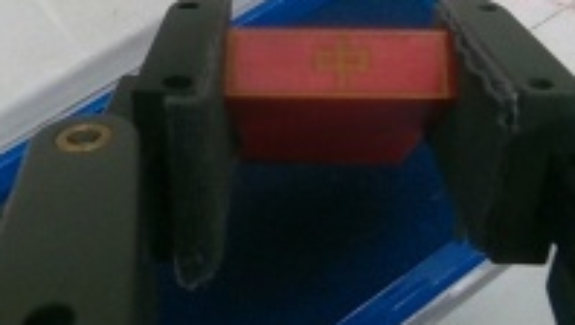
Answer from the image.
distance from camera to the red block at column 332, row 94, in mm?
approximately 98 millimeters

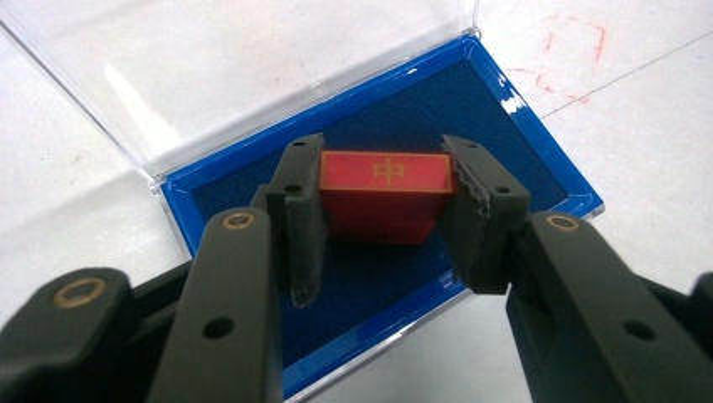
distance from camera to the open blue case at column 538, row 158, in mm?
approximately 133 millimeters

